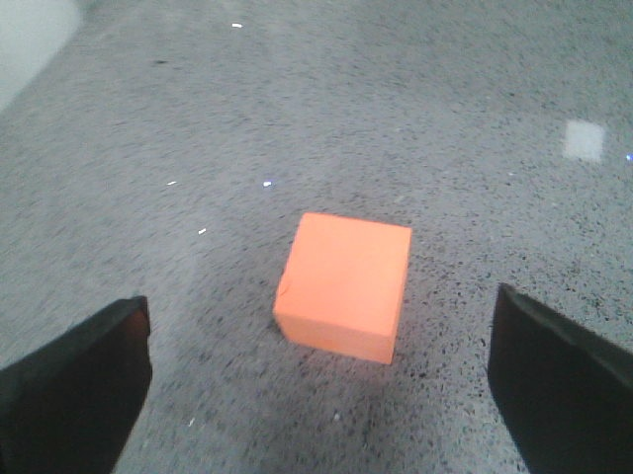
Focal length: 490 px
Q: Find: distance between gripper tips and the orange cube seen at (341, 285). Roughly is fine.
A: 0.13 m
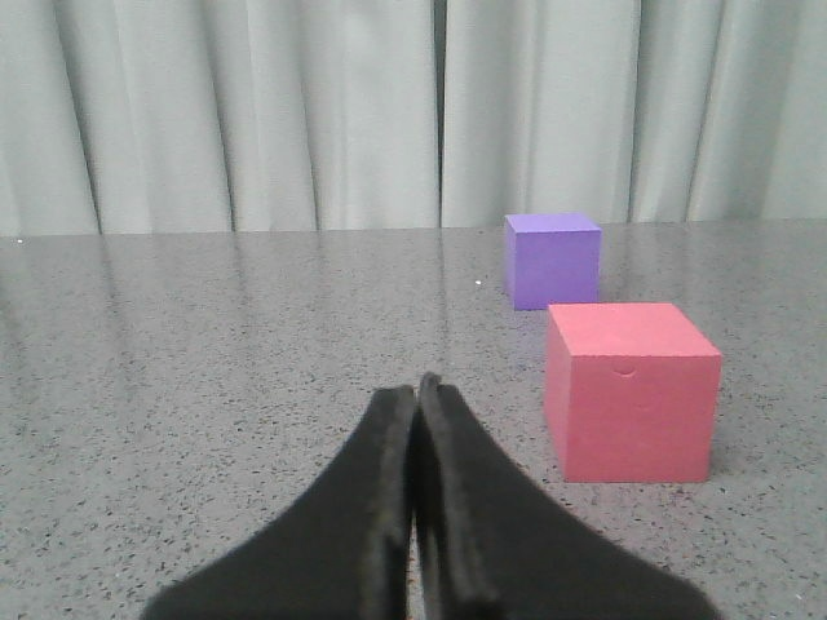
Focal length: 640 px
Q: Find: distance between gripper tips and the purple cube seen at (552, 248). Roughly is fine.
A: 0.36 m
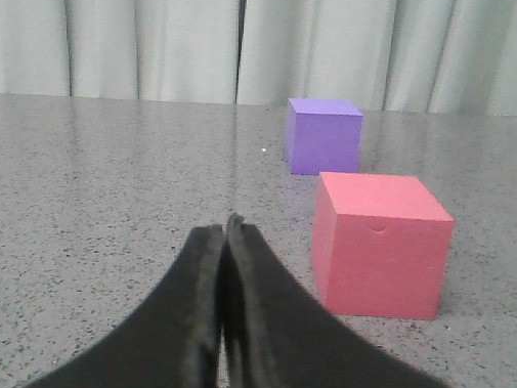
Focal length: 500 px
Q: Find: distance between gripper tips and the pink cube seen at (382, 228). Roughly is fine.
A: 0.17 m
